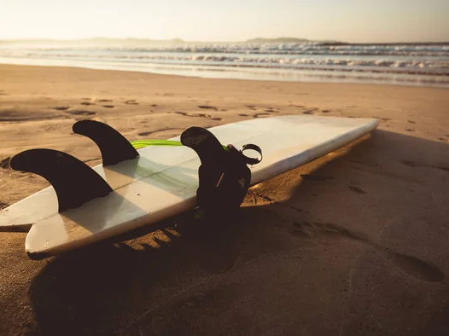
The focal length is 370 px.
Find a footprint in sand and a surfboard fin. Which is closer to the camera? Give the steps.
Footprint in sand: at (347, 235), depth ≈ 55.1 cm
Surfboard fin: at (63, 176), depth ≈ 47.1 cm
Compare the depths: 47.1 < 55.1
Answer: surfboard fin
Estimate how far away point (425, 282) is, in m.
0.463
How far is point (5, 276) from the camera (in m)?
0.452
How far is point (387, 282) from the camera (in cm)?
46.3
